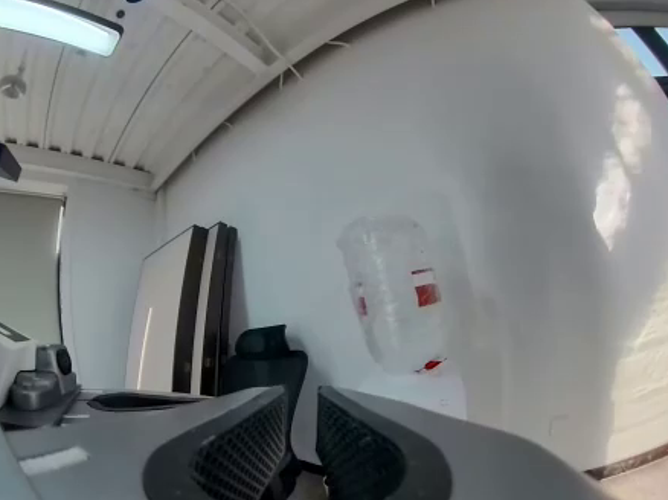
How wide must the gripper open to fit around the bottle (mm)? Number only.
Answer: 249
What's the camera's distance to the bottle (mm)? Number only.
Answer: 596
